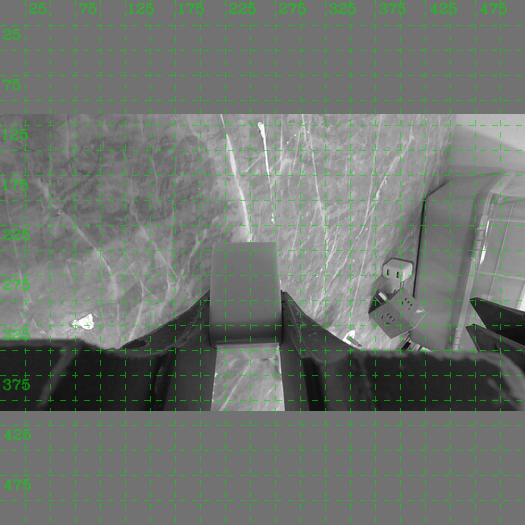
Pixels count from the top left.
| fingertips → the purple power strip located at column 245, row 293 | 0.03 meters. |
